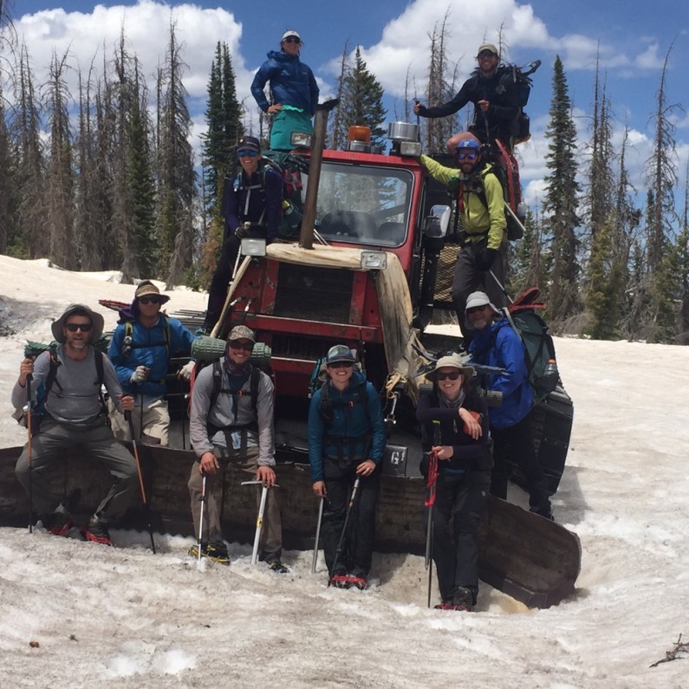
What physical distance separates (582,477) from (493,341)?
311 cm

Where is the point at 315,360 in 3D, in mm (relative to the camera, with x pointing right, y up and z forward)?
(-260, -150, 6891)

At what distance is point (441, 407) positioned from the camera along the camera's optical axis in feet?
19.1

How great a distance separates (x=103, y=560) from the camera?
5238 millimetres

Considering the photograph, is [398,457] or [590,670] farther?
[398,457]

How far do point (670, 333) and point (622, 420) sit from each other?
85.9 ft

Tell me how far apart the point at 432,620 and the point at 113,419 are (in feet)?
12.3

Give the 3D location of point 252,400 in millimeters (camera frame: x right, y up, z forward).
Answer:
(-759, -465, 6258)

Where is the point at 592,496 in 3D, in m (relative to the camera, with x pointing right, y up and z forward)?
(2.66, -1.63, 8.12)

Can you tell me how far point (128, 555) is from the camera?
542 cm

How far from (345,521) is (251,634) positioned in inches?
72.8

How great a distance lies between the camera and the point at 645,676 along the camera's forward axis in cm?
367

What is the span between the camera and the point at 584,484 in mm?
8555

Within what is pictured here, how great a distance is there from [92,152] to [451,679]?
49.7 m

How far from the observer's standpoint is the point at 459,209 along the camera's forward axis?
7828mm

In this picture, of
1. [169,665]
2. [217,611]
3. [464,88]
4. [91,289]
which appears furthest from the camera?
[91,289]

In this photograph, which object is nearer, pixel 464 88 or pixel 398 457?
pixel 398 457

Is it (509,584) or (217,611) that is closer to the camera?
(217,611)

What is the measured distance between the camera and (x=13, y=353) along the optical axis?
13.1 metres

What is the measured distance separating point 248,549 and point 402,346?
7.27 ft

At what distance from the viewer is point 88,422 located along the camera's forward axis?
618 cm

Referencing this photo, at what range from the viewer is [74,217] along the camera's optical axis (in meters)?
43.6

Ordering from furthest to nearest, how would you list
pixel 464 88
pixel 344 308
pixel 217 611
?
pixel 464 88, pixel 344 308, pixel 217 611
